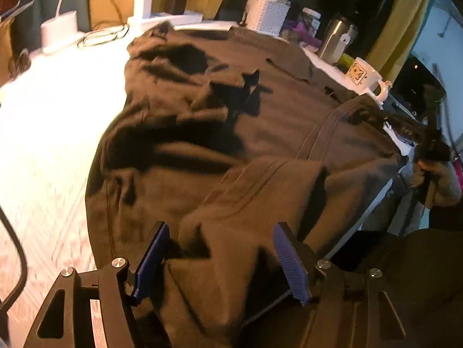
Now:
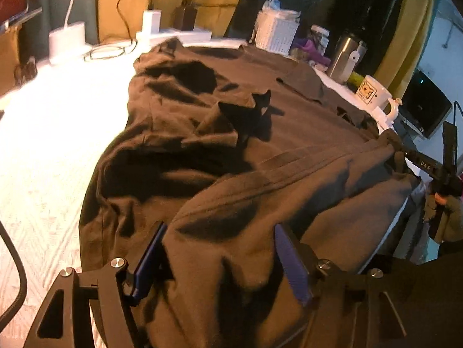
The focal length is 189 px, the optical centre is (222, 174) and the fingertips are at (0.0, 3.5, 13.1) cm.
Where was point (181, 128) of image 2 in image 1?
[176, 106]
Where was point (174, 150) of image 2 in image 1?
[170, 126]
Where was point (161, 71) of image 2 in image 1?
[155, 54]
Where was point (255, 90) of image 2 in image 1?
[244, 70]
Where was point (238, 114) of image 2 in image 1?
[228, 93]
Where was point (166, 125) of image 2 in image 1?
[162, 104]
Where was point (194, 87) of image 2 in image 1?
[187, 68]
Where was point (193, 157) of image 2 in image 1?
[188, 131]
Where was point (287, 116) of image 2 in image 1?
[275, 94]
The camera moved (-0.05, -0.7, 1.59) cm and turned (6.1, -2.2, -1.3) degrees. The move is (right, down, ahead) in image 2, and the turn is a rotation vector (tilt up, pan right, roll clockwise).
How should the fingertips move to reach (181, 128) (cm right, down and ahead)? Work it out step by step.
Match in image 1: (176, 106)
Lens distortion: small
Corrected for the turn = (176, 106) rotated by (-6.1, 2.2, 1.3) degrees = (186, 128)
Parallax in x = 186 − 181 = 5 px, too small to triangulate
Depth ≈ 15.2 cm
Right of the camera = (x − centre x) × depth ÷ focal length = (181 − 222) × 15.2 ÷ 189 = -3.3 cm
Down from the camera = (y − centre y) × depth ÷ focal length = (128 − 174) × 15.2 ÷ 189 = -3.7 cm
Offset = (right, down, depth) − fingertips = (-3.3, -3.7, 15.2) − (0.0, 3.5, 13.1) = (-3.3, -7.2, 2.1) cm
Between the fingers? no
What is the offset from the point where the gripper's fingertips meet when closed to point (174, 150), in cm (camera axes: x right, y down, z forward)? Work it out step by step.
Match in image 1: (170, 126)
Lens distortion: small
Corrected for the turn = (170, 126) rotated by (-6.1, 2.2, 1.3) degrees = (180, 146)
Parallax in x = 180 − 174 = 6 px, too small to triangulate
Depth ≈ 13.6 cm
Right of the camera = (x − centre x) × depth ÷ focal length = (174 − 222) × 13.6 ÷ 189 = -3.5 cm
Down from the camera = (y − centre y) × depth ÷ focal length = (150 − 174) × 13.6 ÷ 189 = -1.7 cm
Offset = (right, down, depth) − fingertips = (-3.5, -1.7, 13.6) − (0.0, 3.5, 13.1) = (-3.5, -5.2, 0.5) cm
Between the fingers? no
